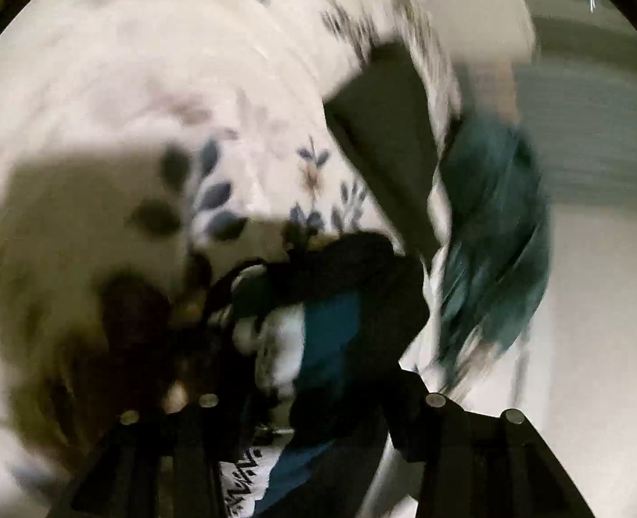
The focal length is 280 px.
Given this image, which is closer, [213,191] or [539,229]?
[213,191]

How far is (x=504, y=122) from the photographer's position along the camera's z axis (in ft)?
2.237

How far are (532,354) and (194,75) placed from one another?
1.257 meters

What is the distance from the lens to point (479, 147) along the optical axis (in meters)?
0.547

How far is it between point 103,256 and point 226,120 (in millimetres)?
89

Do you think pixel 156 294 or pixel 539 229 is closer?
pixel 156 294

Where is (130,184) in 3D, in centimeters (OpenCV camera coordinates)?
(-7.6, -3.1, 9.1)

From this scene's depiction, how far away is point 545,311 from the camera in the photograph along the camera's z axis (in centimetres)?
89.7

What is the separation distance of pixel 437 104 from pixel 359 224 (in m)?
0.504

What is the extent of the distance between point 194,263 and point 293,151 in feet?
0.321

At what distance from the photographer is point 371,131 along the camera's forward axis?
0.787ft

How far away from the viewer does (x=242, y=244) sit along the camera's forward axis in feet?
0.470

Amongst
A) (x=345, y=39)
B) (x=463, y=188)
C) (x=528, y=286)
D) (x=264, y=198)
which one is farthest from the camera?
(x=528, y=286)

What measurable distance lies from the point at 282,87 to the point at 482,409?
111.6 centimetres

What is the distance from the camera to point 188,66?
10.2 centimetres

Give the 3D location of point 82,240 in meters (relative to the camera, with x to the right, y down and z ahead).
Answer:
(-0.088, -0.009, 0.076)

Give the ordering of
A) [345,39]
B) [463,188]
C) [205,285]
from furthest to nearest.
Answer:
1. [463,188]
2. [345,39]
3. [205,285]

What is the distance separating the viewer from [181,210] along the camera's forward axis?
0.370 ft

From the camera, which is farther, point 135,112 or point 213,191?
point 213,191

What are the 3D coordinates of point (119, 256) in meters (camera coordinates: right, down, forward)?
(-0.079, -0.002, 0.090)

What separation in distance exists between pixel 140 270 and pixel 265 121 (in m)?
0.109

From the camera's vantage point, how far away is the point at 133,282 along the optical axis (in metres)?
0.096

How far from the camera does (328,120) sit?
20.7cm
